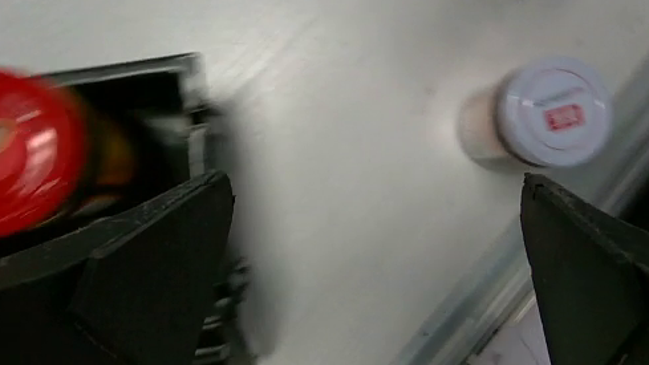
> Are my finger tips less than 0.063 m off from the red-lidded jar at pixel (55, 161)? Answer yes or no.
no
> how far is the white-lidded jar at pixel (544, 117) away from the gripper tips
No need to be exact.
0.16 m
